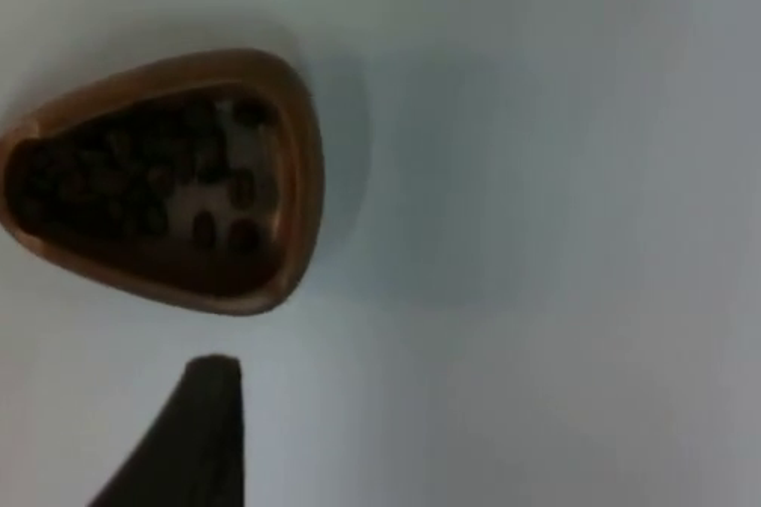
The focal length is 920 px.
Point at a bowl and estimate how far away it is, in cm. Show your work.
Position in the image: (107, 181)
Endpoints: (153, 64), (153, 299)
Size in the image = 299 − 64 = 235 px
Real size ≈ 6.9 cm
Distance = focal length × real size ÷ size in the image = 920 × 6.9 ÷ 235 = 27.0 cm
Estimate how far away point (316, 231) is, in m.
0.27
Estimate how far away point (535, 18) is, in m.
0.28
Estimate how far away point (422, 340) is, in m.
0.29
